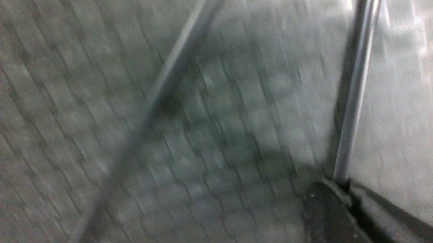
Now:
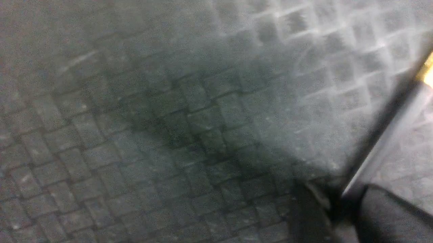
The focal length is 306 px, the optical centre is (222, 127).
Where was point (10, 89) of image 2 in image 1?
out of view
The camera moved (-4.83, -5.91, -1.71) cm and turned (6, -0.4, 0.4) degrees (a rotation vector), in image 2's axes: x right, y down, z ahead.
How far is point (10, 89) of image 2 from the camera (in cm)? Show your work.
In image 1: out of view, so can't triangulate
Depth by eye ≈ 11.4 cm
